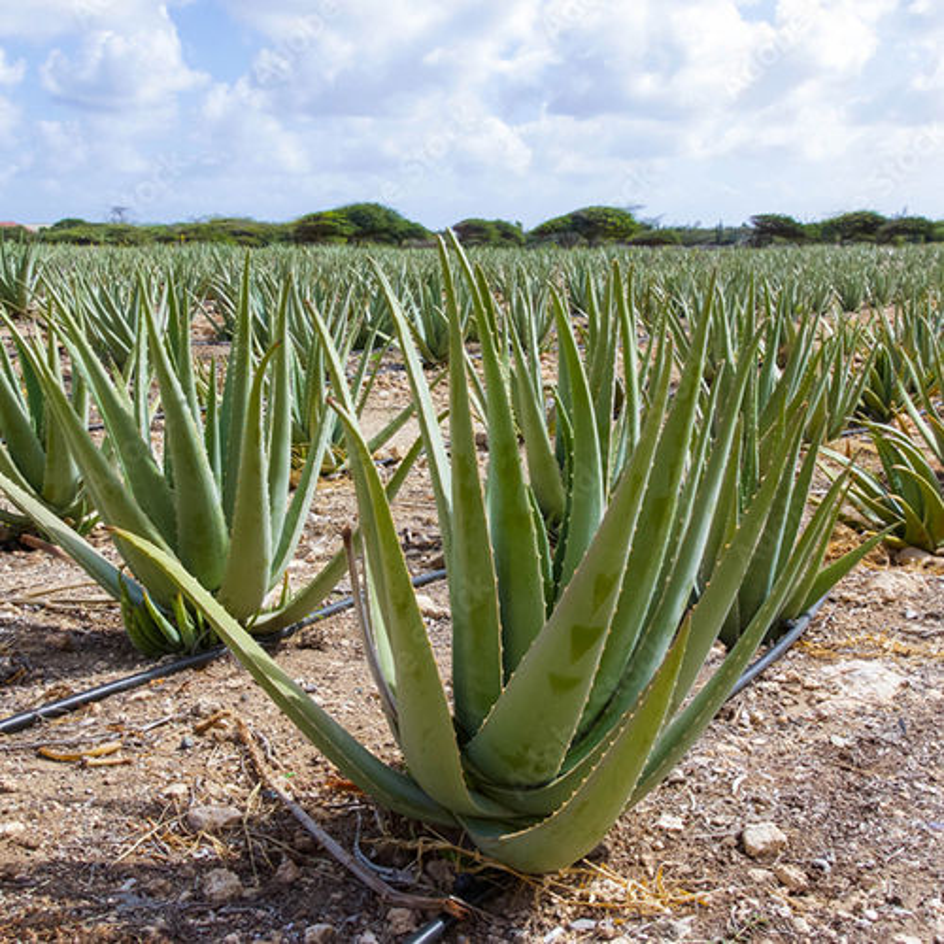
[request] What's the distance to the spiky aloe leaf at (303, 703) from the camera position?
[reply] 4.1 ft
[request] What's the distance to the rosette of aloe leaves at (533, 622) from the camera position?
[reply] 4.1 ft
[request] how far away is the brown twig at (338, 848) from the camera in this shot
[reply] 4.3 ft
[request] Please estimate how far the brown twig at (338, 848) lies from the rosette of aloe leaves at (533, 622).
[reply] 1.0 ft
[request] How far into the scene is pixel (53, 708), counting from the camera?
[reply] 5.3 ft
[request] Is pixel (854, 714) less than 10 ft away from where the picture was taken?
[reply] yes
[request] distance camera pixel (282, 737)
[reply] 5.1 ft
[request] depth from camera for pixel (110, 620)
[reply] 6.3 ft
